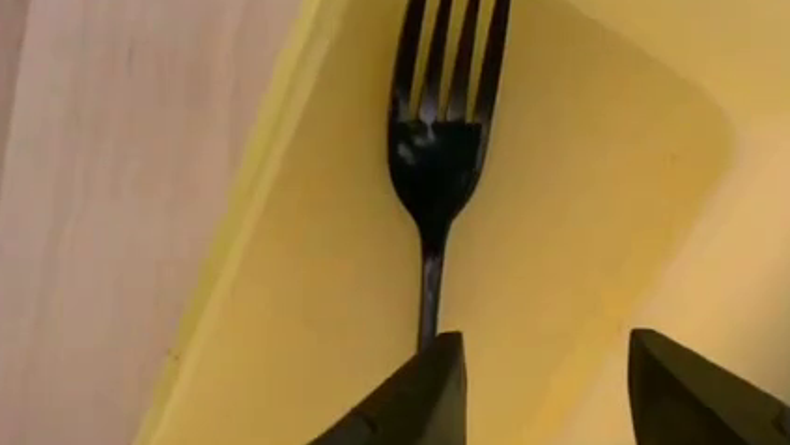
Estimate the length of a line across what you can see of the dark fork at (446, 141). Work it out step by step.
Physical span ≈ 2.2 cm
Edge pixels: (389, 133), (483, 147)
Span in the image = √((483 - 389)² + (147 - 133)²) = 95 px
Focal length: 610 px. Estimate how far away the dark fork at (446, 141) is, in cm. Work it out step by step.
Depth = focal length · physical span / span in the image = 610 · 2.2 / 95 = 14.1 cm
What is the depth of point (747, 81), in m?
0.157
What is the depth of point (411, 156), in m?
0.136
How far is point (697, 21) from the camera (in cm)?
14.6
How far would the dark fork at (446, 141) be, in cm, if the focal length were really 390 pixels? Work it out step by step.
Depth = focal length · physical span / span in the image = 390 · 2.2 / 95 = 9.0 cm
